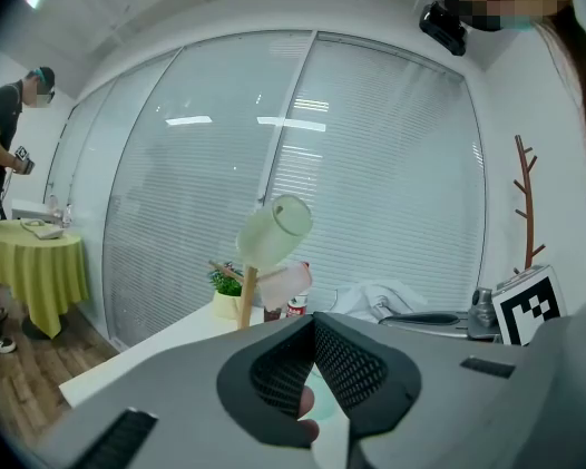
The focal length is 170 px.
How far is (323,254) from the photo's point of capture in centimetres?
64.4

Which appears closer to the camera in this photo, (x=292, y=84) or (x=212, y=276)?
(x=212, y=276)

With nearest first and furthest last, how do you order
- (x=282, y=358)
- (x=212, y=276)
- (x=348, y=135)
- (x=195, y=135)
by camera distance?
(x=282, y=358), (x=212, y=276), (x=348, y=135), (x=195, y=135)

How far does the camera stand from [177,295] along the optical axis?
70.8 centimetres

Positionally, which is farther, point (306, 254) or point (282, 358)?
point (306, 254)

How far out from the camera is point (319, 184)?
2.133ft

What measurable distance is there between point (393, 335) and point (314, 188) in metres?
0.631

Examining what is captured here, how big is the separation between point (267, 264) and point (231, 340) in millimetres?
152

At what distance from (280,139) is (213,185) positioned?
35.0cm

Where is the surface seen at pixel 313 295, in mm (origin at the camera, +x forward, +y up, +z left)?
(645, -245, -78)

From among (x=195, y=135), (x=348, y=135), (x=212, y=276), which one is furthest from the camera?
(x=195, y=135)

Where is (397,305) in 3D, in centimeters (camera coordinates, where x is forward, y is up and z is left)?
(43.3, -22.4, -31.1)

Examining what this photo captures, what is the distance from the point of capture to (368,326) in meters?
0.082

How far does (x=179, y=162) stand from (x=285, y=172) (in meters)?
0.545

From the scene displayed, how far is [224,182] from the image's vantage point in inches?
27.12

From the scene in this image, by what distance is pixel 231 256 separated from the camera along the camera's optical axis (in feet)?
2.216

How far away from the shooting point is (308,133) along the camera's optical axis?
0.659 m

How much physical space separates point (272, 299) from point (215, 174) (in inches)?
24.90

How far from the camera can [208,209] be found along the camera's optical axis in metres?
0.695

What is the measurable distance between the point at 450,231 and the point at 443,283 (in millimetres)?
244

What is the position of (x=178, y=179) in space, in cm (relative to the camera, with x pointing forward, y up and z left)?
(72.4, 25.4, 55.5)

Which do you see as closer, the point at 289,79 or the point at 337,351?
the point at 337,351

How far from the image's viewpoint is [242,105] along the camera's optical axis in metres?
0.695
